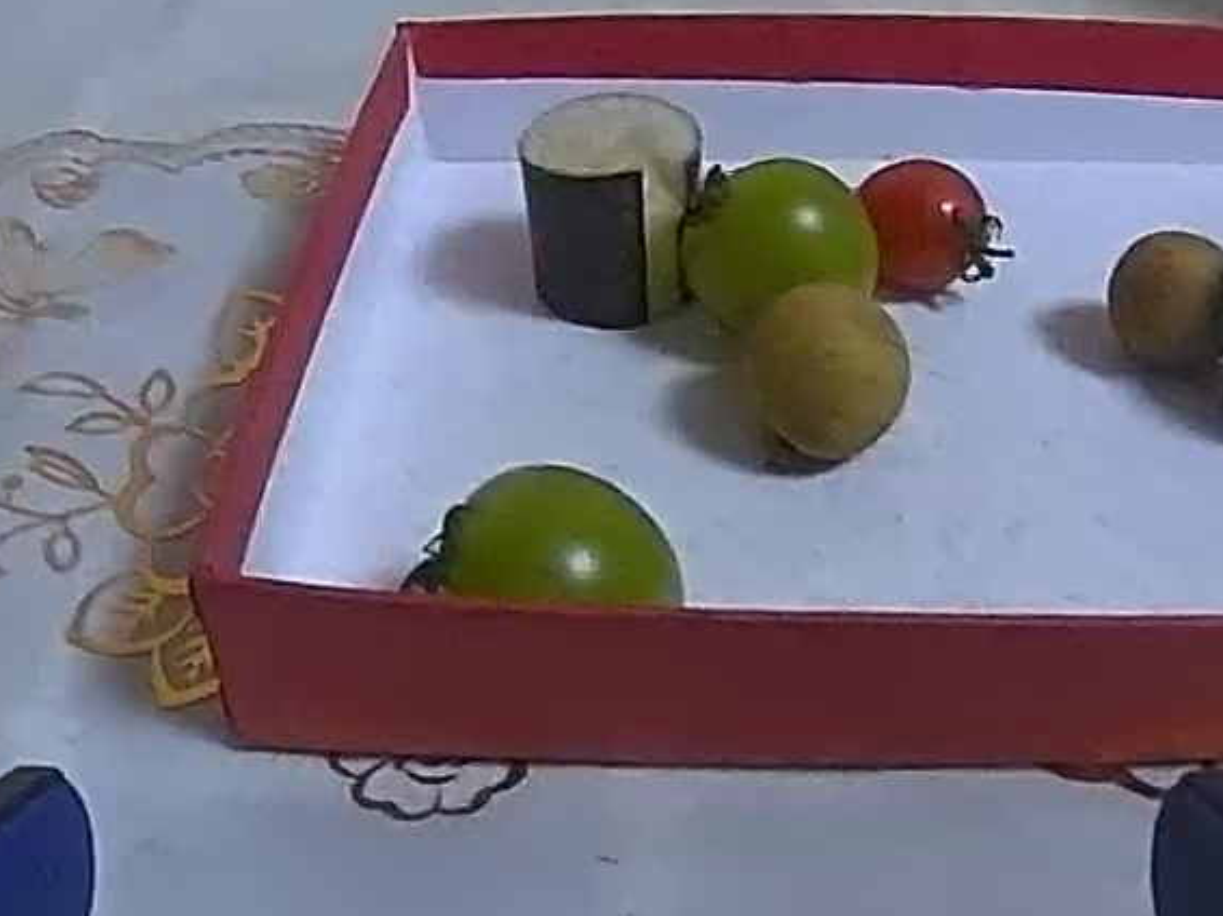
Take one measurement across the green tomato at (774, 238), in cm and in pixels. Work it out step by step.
True size ≈ 3.5 cm
Opposite edges: (682, 265), (864, 212)
Size in the image = sqrt((864 - 682)^2 + (265 - 212)^2) = 190 px
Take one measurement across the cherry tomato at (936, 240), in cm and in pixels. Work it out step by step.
True size ≈ 2.5 cm
Opposite edges: (918, 161), (948, 287)
Size in the image = sqrt((948 - 918)^2 + (287 - 161)^2) = 130 px
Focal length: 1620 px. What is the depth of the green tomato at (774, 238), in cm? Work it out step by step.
Distance from the camera = focal length * true size / size in the image = 1620 * 3.5 / 190 = 29.8 cm
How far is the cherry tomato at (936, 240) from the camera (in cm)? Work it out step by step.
Distance from the camera = focal length * true size / size in the image = 1620 * 2.5 / 130 = 31.2 cm
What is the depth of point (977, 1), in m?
0.452
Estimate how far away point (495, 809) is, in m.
0.220
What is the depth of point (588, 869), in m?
0.210
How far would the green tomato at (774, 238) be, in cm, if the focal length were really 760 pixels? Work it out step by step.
Distance from the camera = focal length * true size / size in the image = 760 * 3.5 / 190 = 14.0 cm
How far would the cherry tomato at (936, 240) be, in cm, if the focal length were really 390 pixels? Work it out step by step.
Distance from the camera = focal length * true size / size in the image = 390 * 2.5 / 130 = 7.5 cm
